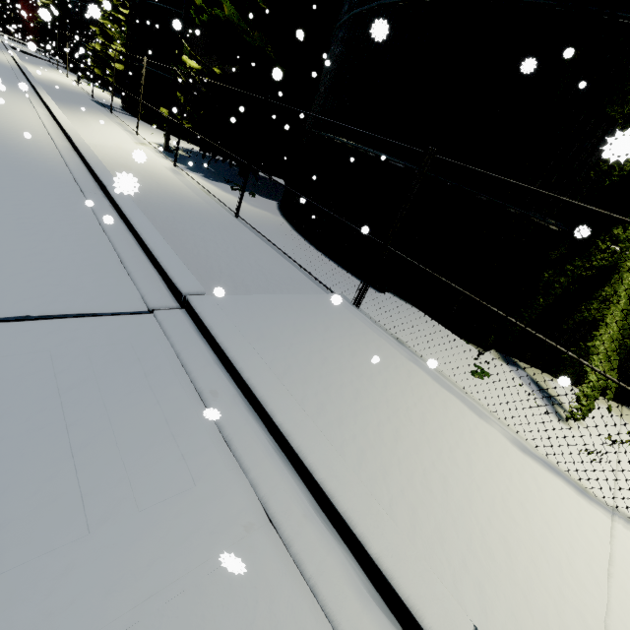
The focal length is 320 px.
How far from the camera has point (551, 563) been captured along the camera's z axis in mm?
2801

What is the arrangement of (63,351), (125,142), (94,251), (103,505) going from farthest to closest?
1. (125,142)
2. (94,251)
3. (63,351)
4. (103,505)

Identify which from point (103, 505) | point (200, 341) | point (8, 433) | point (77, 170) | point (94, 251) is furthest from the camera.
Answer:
point (77, 170)

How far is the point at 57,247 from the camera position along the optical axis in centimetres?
466

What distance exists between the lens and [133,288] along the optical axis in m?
4.46

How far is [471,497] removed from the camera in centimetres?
312

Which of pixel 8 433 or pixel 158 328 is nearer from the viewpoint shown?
pixel 8 433

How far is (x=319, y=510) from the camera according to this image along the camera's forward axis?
263cm

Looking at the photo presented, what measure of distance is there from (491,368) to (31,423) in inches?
267

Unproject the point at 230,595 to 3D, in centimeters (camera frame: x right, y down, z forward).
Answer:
(-54, 180, 203)

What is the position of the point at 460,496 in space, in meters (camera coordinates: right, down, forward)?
(1.42, 1.78, 3.09)

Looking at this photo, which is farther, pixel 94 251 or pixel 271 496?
pixel 94 251

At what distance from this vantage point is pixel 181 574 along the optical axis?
6.62 feet

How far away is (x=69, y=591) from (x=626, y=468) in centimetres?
679

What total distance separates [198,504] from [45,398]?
5.25 feet

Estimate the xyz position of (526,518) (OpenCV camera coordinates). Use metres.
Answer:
(2.11, 2.03, 3.14)

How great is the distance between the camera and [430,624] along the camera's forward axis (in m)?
2.03

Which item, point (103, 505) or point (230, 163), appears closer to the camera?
point (103, 505)

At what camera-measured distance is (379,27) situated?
3.07m

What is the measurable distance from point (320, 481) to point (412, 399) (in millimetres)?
2034

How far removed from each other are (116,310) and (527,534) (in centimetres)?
507

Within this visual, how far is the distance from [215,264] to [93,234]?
2.06 m

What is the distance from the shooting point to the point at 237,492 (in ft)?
8.46
